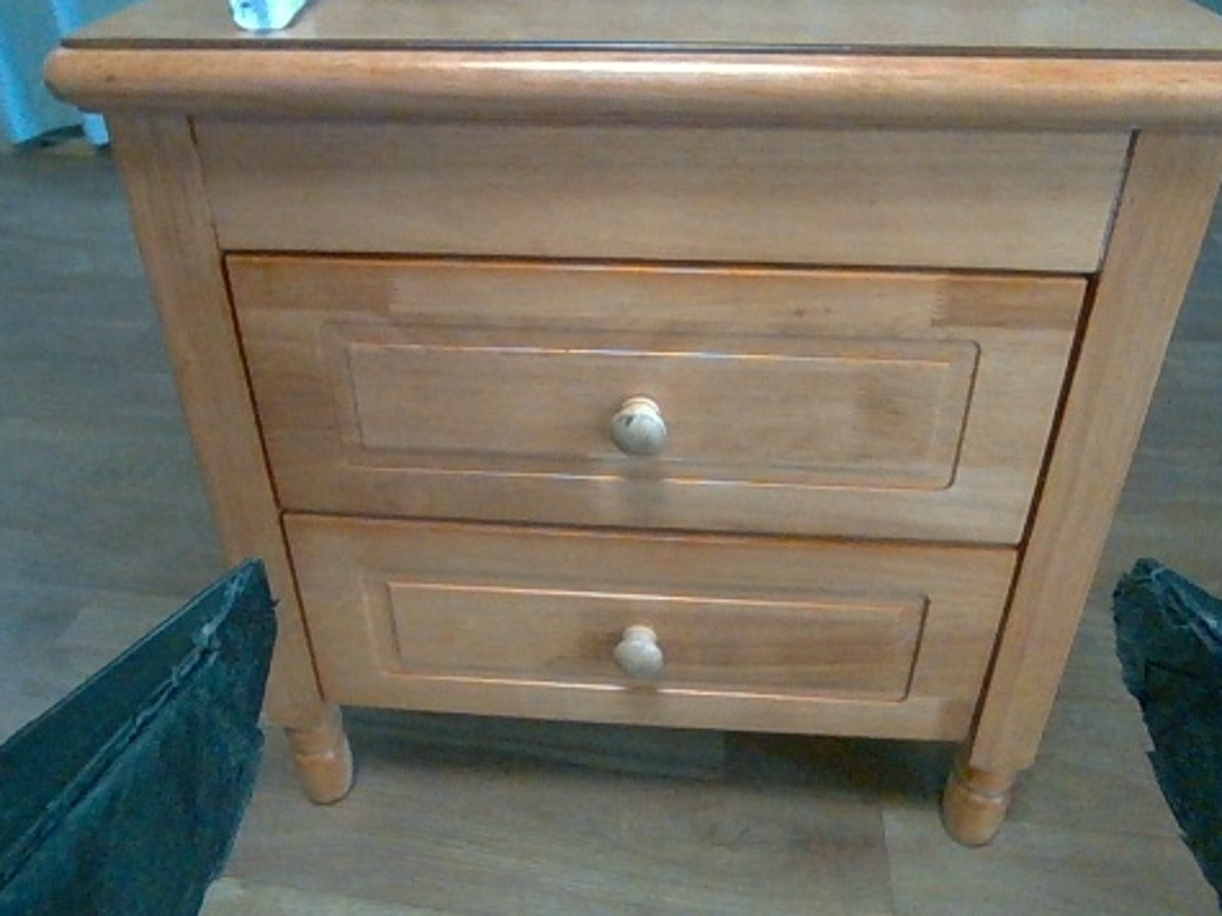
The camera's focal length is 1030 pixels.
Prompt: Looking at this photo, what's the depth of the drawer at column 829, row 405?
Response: About 0.466 meters from the camera.

